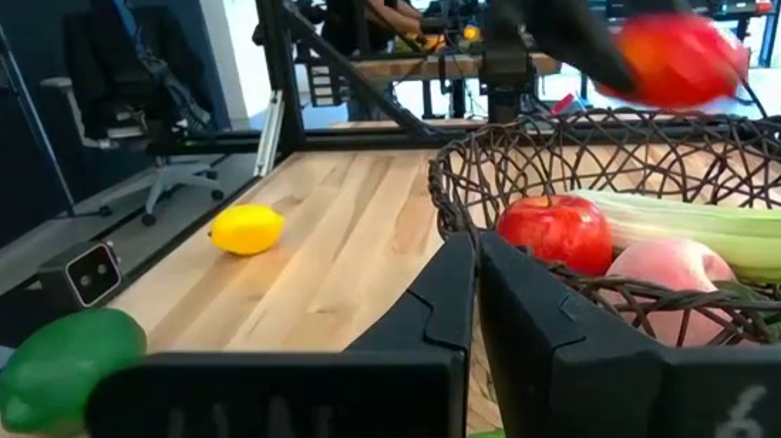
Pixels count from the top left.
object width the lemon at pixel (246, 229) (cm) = 6.6
